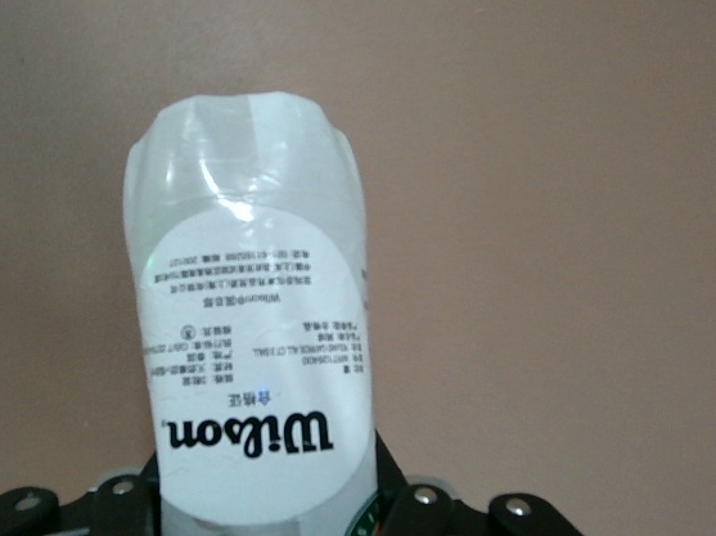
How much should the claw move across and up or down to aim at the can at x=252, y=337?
left: 0.1 inches; up: 2.1 inches
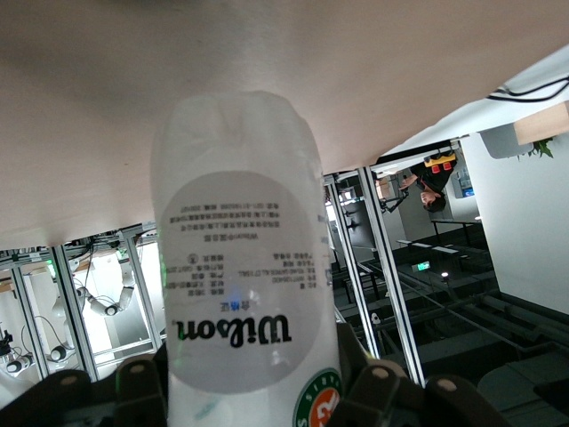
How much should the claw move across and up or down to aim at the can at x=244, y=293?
left: 0.1 inches; up: 1.7 inches
